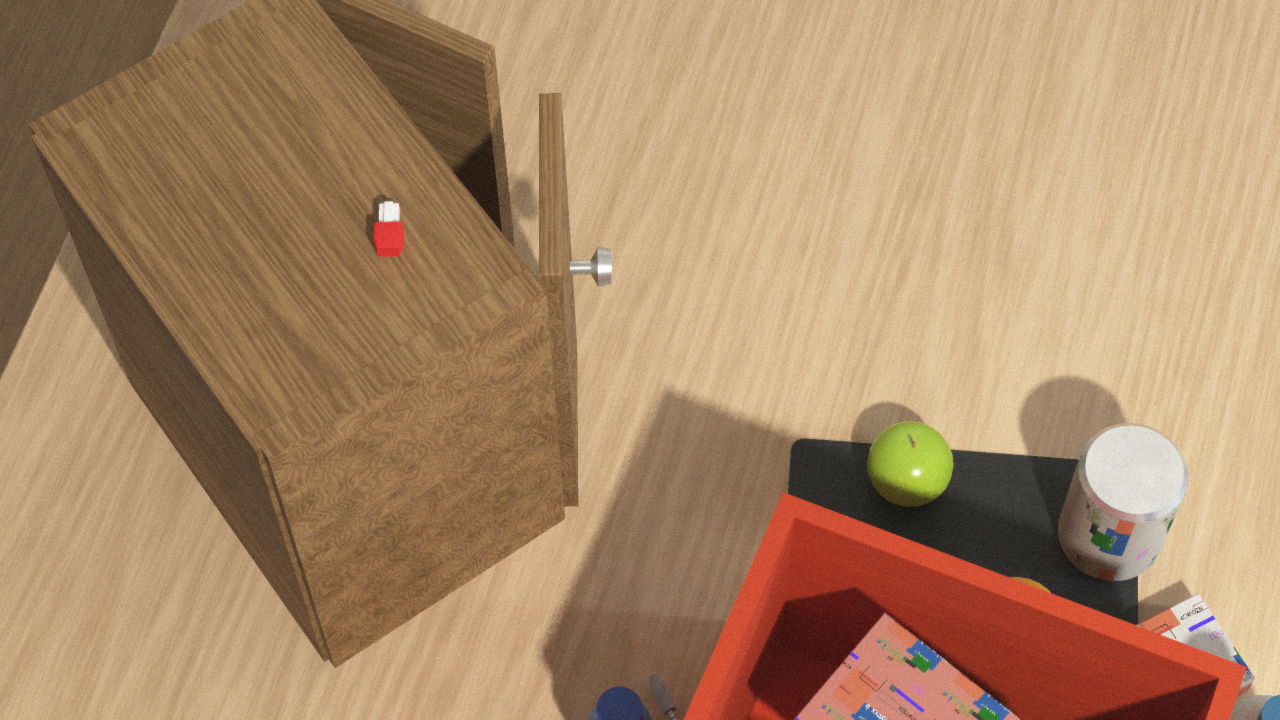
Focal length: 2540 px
Which is farther out, the plug seen at (388, 231) or the surface at (575, 365)? Tell me briefly.
The more distant is the surface at (575, 365).
Which is farther out, the surface at (129, 54) or the can seen at (1122, 501)? Tell me briefly.
The more distant is the surface at (129, 54).
Which is farther out, the surface at (545, 51) or the surface at (842, 604)? Tell me briefly.
The more distant is the surface at (545, 51).
Calculate the distance from the can seen at (1122, 501) to the surface at (575, 365). In meters, please. Tell me briefly.
Approximately 0.40 metres.
What's the distance to the surface at (1003, 687) from the camera position? In meters, please. Tell me briefly.
Close to 1.67 metres.
Please tell me the depth of the surface at (1229, 489) as seen from the camera. In meters, please. Tell me briefly.
I'd estimate 1.83 metres.
I'd like the distance from the camera to the surface at (34, 487). In meters, please. Tell me briefly.
Approximately 1.83 metres.
